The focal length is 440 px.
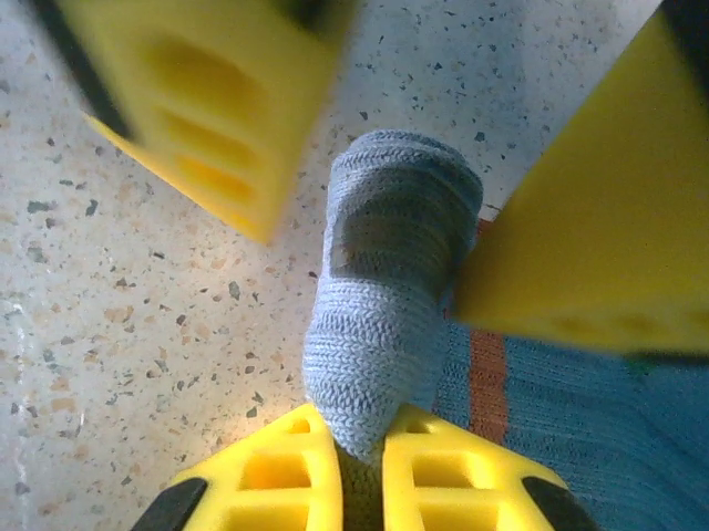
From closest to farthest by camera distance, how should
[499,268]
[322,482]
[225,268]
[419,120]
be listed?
[322,482] → [499,268] → [225,268] → [419,120]

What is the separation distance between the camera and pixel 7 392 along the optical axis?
8.8 cm

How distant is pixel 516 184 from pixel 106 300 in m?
0.12

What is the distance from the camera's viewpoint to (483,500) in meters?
0.06

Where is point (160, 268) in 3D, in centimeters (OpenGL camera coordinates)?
(-4.7, 0.0, -10.3)

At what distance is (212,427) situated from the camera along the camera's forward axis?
9.8cm

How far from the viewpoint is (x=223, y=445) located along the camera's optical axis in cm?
9.7

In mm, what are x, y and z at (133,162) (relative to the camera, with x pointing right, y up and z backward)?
(-55, 27, -107)

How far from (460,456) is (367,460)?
0.02 m

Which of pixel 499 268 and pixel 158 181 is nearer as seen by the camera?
pixel 499 268

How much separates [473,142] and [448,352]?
2.75 inches

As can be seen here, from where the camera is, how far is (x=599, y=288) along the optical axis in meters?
0.06

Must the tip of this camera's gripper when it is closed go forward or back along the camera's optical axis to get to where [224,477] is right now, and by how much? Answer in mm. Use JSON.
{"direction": "back", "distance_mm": 29}

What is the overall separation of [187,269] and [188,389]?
2.8cm

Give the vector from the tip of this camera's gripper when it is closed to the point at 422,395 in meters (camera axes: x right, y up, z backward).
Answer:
(0.013, 0.007, -0.003)

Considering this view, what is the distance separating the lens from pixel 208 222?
0.357ft

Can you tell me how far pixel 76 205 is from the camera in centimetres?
10.1

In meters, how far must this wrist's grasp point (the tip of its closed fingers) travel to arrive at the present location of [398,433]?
0.02

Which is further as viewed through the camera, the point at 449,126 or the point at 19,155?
the point at 449,126

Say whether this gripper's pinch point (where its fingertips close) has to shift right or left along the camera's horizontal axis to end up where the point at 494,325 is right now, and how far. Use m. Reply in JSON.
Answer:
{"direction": "right", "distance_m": 0.025}

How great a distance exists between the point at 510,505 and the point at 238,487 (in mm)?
37

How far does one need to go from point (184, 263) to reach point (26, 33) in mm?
71

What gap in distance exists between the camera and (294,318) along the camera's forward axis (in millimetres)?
109

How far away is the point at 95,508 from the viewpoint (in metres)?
0.09

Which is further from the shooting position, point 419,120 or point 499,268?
point 419,120

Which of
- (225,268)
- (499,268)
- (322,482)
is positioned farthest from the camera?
(225,268)

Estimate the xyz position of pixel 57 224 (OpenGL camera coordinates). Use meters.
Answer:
(-0.069, 0.011, -0.099)
